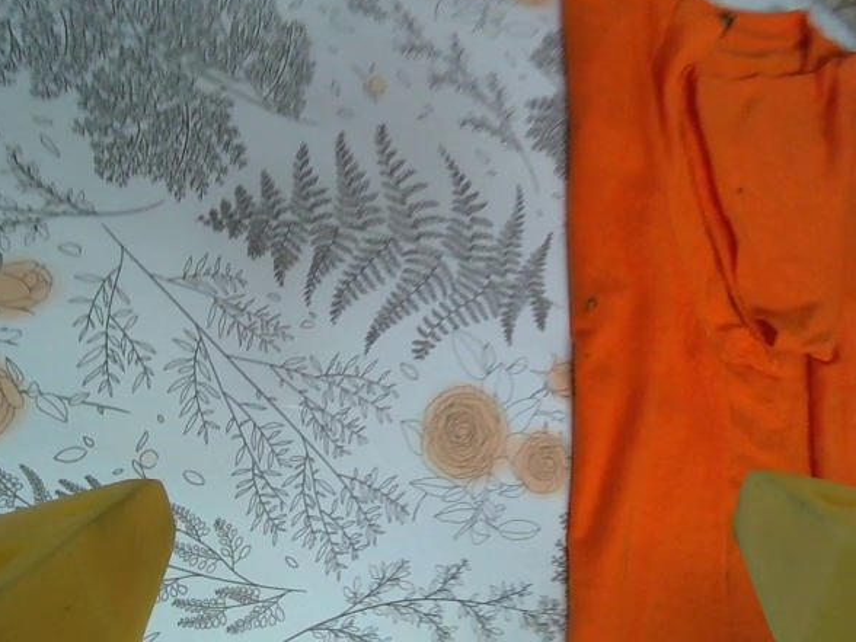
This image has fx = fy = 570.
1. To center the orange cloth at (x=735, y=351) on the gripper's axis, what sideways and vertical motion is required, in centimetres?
The in-plane displacement from the gripper axis to the orange cloth at (x=735, y=351) amounts to 15.9 centimetres right and 9.2 centimetres down.
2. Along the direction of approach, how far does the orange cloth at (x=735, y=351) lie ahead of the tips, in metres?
For the fingertips to be even with the orange cloth at (x=735, y=351), the arm must advance 0.195 metres.
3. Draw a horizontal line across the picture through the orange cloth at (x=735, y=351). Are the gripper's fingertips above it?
No.
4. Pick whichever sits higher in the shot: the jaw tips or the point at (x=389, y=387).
The point at (x=389, y=387) is higher in the shot.
